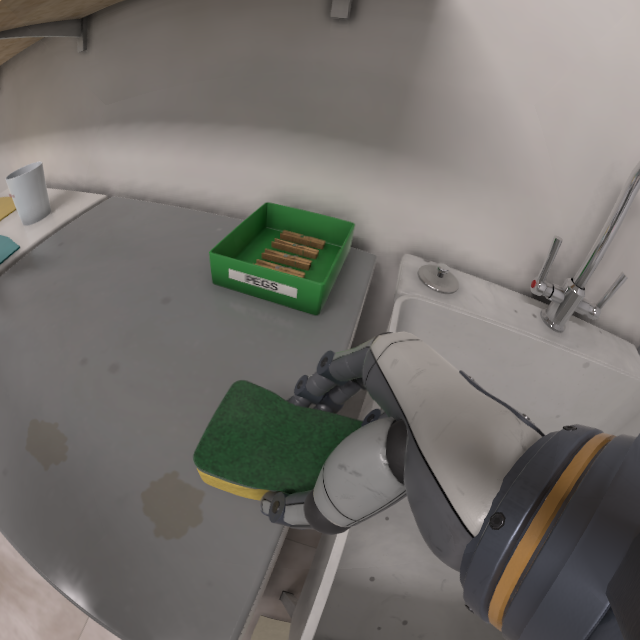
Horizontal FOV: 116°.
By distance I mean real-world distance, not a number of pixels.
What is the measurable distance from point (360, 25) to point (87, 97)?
59.0 cm

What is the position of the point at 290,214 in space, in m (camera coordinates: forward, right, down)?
(0.485, -0.047, -0.168)

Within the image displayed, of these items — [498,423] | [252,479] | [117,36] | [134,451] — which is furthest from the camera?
[117,36]

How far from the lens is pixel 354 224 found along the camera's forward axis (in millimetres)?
461

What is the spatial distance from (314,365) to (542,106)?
45.6 cm

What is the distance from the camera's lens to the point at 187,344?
1.066 ft

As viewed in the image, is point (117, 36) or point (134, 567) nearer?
point (134, 567)

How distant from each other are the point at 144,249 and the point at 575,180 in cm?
66.8

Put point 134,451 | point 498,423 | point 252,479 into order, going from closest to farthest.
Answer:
1. point 498,423
2. point 252,479
3. point 134,451

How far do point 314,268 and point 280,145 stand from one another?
0.209 metres

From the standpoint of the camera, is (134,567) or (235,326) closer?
(134,567)

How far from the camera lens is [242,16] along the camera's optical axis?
307mm

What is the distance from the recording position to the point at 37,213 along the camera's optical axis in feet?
1.550

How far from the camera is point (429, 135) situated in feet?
1.223

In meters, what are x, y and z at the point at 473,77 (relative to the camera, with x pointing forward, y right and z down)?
(0.296, 0.202, -0.318)

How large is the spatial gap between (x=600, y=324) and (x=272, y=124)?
0.697 metres

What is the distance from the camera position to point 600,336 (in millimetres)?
429

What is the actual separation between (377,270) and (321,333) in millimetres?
235

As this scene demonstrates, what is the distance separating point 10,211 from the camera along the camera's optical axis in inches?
20.01

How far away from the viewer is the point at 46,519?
161 mm

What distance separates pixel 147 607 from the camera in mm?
140

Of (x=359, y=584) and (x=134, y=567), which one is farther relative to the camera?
(x=359, y=584)

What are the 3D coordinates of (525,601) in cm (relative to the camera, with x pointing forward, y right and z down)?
(3.3, 3.8, 5.3)
